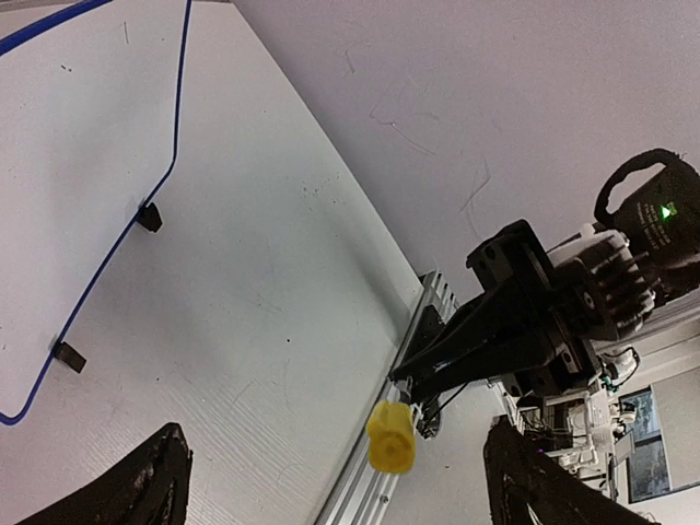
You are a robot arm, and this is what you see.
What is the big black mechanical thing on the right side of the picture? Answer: A robot arm with a gripper
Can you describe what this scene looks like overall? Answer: This is a tilted view over a pale, scuffed work surface beside a plain wall. A black robot arm reaches in from the right, with its gripper by a small yellow object near a metal rail. A blue-edged panel is on the left, and part of a room with a window shows in the lower right.
How far in front of the tool tip does the spot located at (77,142) sit along the gripper's axis, ignoring sideways offset? A rough figure will do. Answer: The spot located at (77,142) is 131 mm ahead.
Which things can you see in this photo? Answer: A black robot arm with a gripper, a small yellow object, a pale tabletop, a blue-edged panel with small dark blocks by it, a metal rail, a wall and a window.
